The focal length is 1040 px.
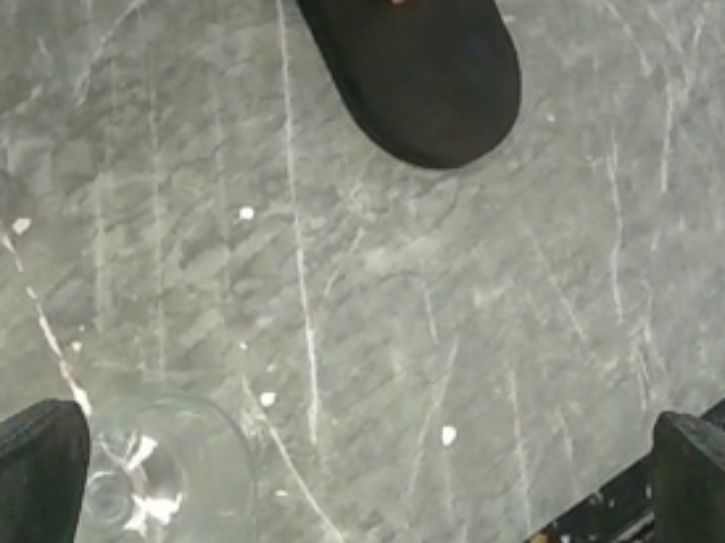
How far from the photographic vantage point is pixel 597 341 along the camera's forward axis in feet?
2.040

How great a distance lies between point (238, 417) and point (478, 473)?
5.59 inches

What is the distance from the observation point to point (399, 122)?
56.8cm

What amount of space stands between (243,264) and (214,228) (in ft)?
0.076

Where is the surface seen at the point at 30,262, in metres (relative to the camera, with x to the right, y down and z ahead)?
(-0.149, -0.004, 0.466)

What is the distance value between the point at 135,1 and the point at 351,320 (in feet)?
0.640

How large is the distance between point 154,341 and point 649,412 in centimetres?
31.5

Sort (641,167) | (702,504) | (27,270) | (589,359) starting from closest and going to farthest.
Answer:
1. (702,504)
2. (27,270)
3. (589,359)
4. (641,167)

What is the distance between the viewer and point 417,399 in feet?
1.805

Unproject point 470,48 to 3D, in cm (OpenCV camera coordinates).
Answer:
(6.3, -12.9, 60.2)

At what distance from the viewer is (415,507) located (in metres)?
0.535

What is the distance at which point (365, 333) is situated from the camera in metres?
0.543

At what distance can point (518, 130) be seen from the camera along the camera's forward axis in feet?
2.063

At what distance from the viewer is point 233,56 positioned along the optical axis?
21.35 inches

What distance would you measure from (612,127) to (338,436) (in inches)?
11.40

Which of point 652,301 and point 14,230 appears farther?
point 652,301

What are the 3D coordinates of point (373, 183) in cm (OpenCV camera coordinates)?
(0.6, -4.8, 56.8)

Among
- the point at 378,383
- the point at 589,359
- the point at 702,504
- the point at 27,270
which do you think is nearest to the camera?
the point at 702,504

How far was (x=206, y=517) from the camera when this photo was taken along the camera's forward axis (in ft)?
1.568

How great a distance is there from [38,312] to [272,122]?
0.526ft

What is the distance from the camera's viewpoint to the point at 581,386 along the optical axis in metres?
0.608

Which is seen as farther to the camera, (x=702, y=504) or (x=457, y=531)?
(x=457, y=531)

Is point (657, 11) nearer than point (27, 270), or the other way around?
point (27, 270)
